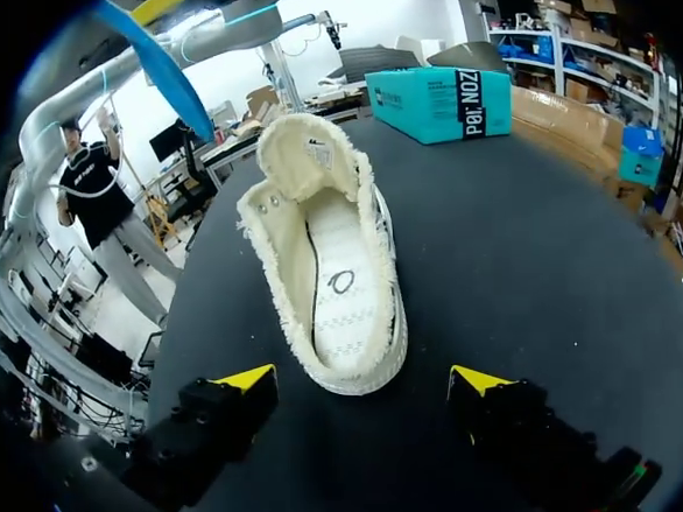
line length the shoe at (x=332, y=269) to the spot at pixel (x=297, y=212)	59 mm
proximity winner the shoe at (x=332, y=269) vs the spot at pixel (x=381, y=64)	the shoe at (x=332, y=269)
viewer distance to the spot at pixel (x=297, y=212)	206 mm
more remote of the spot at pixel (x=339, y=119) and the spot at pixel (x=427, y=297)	the spot at pixel (x=339, y=119)
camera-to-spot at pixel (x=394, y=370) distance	138 mm
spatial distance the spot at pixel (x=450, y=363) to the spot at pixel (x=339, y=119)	1382 mm
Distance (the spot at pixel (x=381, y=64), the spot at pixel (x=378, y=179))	2888 mm
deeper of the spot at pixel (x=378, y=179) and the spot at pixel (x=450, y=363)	the spot at pixel (x=378, y=179)
